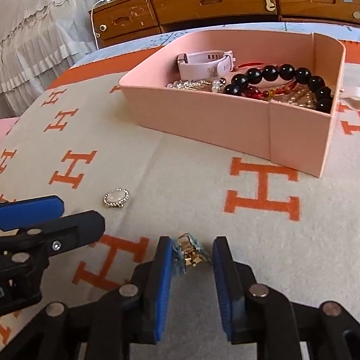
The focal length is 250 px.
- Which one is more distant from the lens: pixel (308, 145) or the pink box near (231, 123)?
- The pink box near (231, 123)
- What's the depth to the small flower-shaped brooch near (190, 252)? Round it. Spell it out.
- Five inches
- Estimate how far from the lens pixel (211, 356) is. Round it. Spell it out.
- Four inches
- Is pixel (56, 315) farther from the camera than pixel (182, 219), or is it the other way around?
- Pixel (182, 219)
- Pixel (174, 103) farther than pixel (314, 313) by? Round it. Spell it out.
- Four inches
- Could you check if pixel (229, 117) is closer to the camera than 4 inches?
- No
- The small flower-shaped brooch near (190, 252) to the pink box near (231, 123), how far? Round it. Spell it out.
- Three inches
